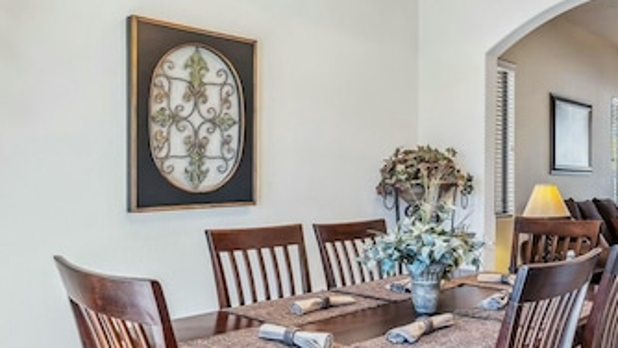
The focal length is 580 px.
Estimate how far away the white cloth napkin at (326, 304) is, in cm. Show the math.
Edge pixels: (290, 310), (354, 297)
True size ≈ 24.3 cm
Apparent size = sqrt((354 - 290)^2 + (310 - 297)^2) = 65 px
Distance from the camera = focal length * true size / apparent size = 580 * 24.3 / 65 = 216.8 cm
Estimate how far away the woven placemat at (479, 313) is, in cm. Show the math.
Edge pixels: (456, 310), (504, 316)
True size ≈ 17.5 cm
Apparent size = sqrt((504 - 456)^2 + (316 - 310)^2) = 48 px
Distance from the camera = focal length * true size / apparent size = 580 * 17.5 / 48 = 211.5 cm
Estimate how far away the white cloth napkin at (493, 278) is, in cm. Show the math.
Edge pixels: (475, 277), (515, 278)
True size ≈ 18.1 cm
Apparent size = sqrt((515 - 475)^2 + (278 - 277)^2) = 40 px
Distance from the camera = focal length * true size / apparent size = 580 * 18.1 / 40 = 262.4 cm
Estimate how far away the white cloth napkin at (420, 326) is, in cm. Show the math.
Edge pixels: (388, 341), (453, 315)
True size ≈ 21.6 cm
Apparent size = sqrt((453 - 388)^2 + (341 - 315)^2) = 70 px
Distance from the camera = focal length * true size / apparent size = 580 * 21.6 / 70 = 179.0 cm
